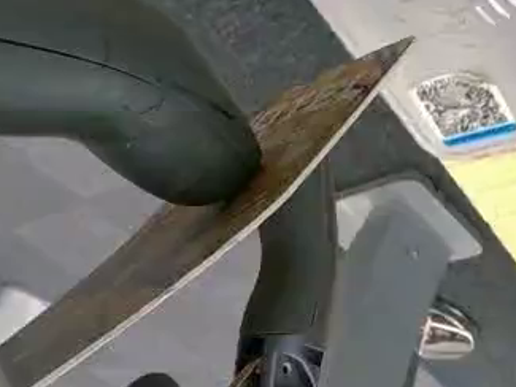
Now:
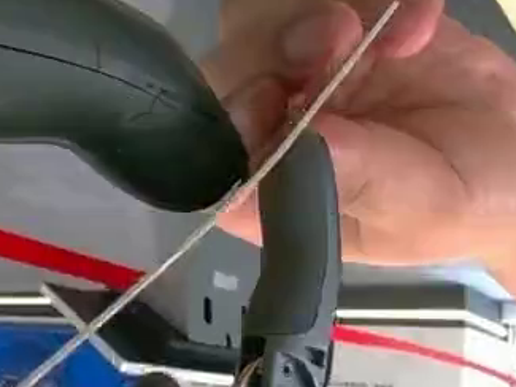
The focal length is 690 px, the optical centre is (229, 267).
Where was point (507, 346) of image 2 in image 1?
out of view
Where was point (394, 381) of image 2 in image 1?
out of view
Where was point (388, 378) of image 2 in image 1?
out of view
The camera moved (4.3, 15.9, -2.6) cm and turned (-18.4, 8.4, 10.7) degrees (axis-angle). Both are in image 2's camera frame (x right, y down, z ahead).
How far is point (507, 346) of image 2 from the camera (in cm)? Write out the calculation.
Match in image 1: out of view, so can't triangulate
Estimated depth ≈ 502.3 cm
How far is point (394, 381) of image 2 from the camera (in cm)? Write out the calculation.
Match in image 1: out of view, so can't triangulate
Estimated depth ≈ 478.2 cm
